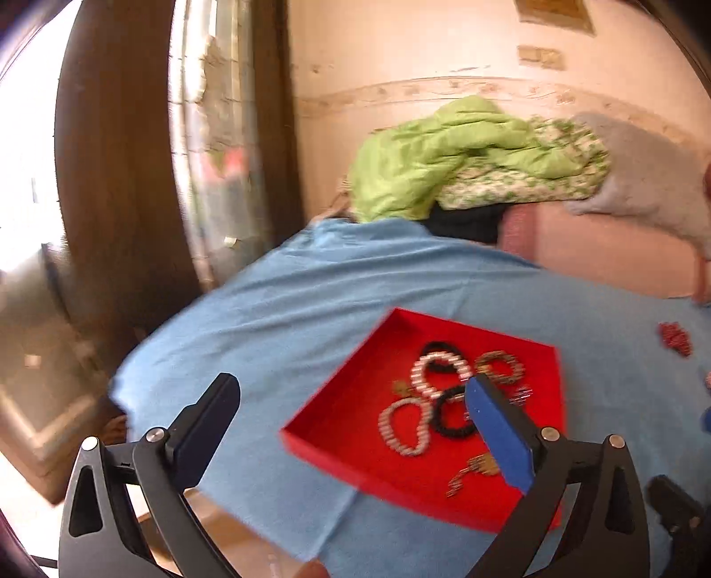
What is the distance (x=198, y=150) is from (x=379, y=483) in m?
1.000

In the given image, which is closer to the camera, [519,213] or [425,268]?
[425,268]

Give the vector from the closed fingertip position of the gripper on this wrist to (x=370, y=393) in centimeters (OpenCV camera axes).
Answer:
(1.8, 6.9, 15.1)

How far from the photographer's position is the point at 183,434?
64 mm

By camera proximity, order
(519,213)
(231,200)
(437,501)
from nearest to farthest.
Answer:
(437,501) → (519,213) → (231,200)

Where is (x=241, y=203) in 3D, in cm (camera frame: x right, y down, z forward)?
(-43.0, -36.1, 94.2)

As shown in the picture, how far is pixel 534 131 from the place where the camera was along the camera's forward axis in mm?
563

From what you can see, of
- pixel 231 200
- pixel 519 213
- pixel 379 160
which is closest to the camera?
pixel 519 213

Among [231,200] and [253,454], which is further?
[231,200]

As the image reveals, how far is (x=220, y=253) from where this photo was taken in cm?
91.7

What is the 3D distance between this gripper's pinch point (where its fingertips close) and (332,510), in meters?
0.147

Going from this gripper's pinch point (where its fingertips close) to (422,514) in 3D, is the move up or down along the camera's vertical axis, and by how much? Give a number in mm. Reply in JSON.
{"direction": "down", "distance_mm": 131}

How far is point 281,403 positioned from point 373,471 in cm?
12.6

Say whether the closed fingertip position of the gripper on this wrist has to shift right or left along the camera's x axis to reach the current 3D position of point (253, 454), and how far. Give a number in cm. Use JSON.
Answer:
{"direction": "left", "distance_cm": 9.7}

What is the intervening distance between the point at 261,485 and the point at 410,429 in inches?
5.96

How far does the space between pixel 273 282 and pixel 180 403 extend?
29.3 centimetres

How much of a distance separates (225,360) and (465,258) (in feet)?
1.808

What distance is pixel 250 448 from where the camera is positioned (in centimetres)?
22.8

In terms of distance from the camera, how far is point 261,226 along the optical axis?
106.0 centimetres

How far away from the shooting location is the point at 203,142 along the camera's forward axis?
72.1 centimetres

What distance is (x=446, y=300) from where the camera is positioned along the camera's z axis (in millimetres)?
456

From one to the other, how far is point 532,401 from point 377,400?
0.179m

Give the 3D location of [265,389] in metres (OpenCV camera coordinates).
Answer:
(-0.103, 0.107, 0.293)

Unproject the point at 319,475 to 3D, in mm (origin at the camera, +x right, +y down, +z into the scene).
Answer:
(-30, 157, 203)

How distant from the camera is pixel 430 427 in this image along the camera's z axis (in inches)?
9.21

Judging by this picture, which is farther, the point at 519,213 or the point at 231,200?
the point at 231,200

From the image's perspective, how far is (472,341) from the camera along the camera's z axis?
1.088 ft
